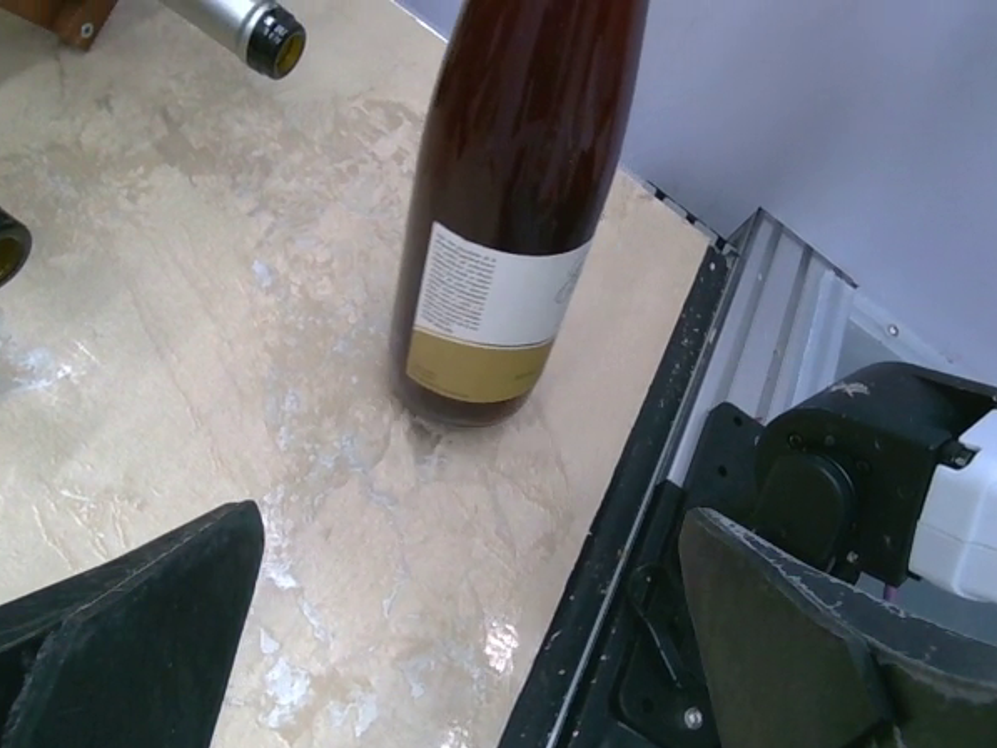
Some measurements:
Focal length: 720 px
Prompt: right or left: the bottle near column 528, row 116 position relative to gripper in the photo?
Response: right

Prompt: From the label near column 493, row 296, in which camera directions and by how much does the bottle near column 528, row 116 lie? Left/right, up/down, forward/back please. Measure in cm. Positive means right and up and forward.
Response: [1.2, 5.1, -5.1]

